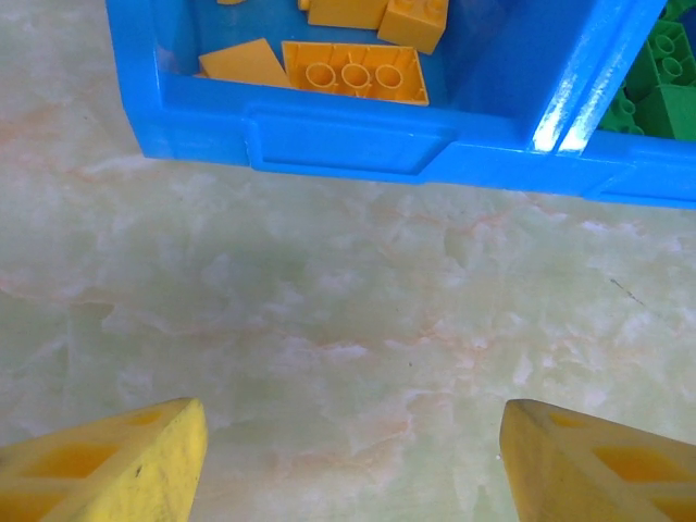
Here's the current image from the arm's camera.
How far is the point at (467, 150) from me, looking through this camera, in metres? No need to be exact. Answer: 0.16 meters
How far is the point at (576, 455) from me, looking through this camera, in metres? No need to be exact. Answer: 0.07 meters
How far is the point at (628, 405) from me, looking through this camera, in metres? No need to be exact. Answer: 0.20 meters
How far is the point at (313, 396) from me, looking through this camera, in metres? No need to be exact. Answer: 0.17 meters
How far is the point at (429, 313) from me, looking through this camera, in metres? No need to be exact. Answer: 0.19 meters
